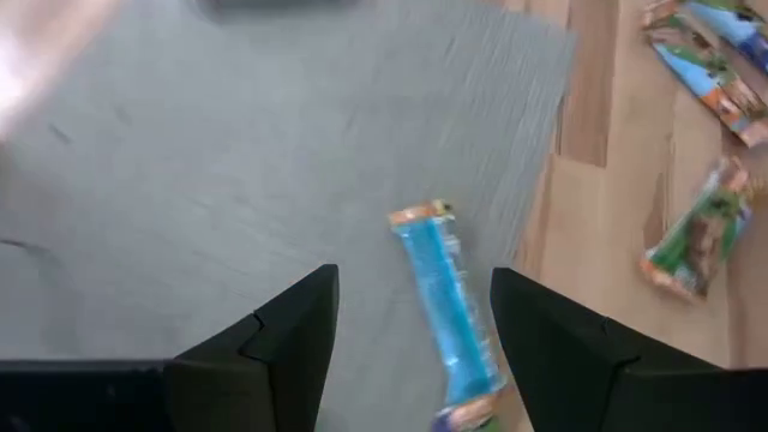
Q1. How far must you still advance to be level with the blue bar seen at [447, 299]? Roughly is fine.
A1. 109 mm

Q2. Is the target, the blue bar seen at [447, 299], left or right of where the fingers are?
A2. Right

